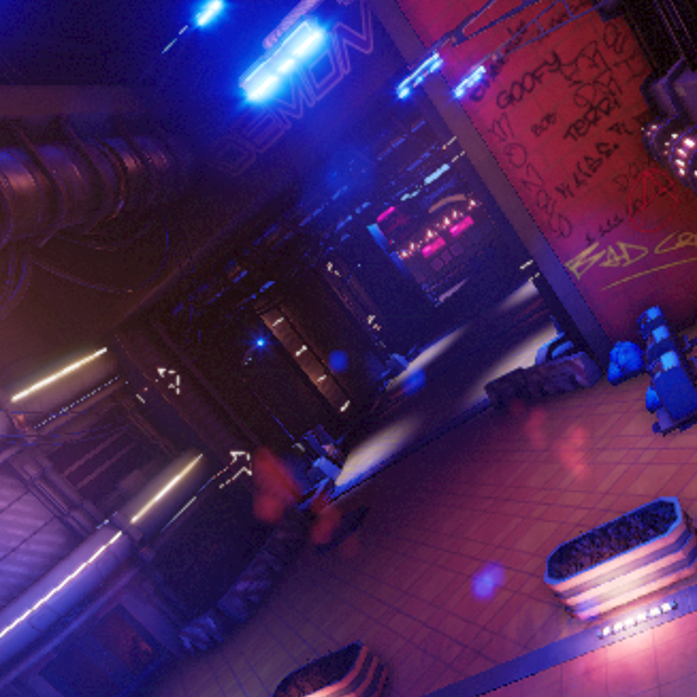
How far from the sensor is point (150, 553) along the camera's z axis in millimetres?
20914

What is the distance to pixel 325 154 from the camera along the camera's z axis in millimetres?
22943

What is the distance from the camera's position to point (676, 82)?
1062 centimetres

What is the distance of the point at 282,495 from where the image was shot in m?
26.7

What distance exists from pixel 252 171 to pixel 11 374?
955cm

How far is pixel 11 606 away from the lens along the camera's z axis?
18.6 meters

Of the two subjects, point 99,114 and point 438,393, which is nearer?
point 99,114

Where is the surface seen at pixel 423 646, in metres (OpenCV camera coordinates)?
(1.38, 5.55, 11.86)

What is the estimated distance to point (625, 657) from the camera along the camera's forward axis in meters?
8.14

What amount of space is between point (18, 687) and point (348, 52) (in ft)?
63.8

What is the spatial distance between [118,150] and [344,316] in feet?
75.4

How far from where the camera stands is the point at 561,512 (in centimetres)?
1274

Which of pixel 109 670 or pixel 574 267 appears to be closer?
pixel 574 267

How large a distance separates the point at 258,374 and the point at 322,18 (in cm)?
1518

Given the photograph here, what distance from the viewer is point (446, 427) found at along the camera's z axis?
2323 centimetres

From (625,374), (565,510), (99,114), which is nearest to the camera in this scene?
(565,510)

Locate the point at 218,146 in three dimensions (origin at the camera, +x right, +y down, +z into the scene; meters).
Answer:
(-3.43, -5.42, 21.12)

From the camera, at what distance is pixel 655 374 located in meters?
12.8

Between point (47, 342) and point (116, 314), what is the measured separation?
274cm

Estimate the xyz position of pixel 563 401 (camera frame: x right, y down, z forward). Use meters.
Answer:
(5.91, 1.48, 18.00)

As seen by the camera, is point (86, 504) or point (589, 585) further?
point (86, 504)

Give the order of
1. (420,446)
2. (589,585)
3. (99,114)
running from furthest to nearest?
(420,446) → (99,114) → (589,585)

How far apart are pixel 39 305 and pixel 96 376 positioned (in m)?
3.11
